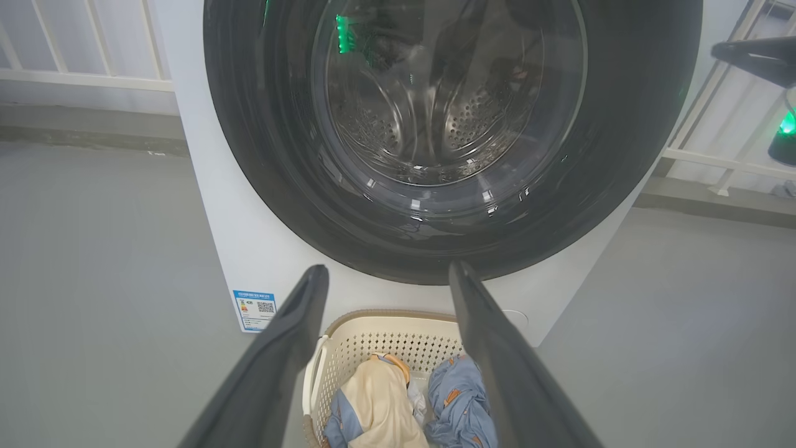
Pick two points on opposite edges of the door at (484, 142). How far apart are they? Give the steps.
True size: about 45.3 cm
Endpoints: (228, 142), (663, 142)
Apparent size = 663 - 228 = 435 px
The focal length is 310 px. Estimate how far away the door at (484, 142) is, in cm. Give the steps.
Depth = focal length * true size / apparent size = 310 * 45.3 / 435 = 32.3 cm
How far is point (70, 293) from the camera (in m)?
0.59
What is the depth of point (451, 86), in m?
0.37
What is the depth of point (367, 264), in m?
0.42
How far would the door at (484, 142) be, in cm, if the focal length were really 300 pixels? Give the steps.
Depth = focal length * true size / apparent size = 300 * 45.3 / 435 = 31.2 cm
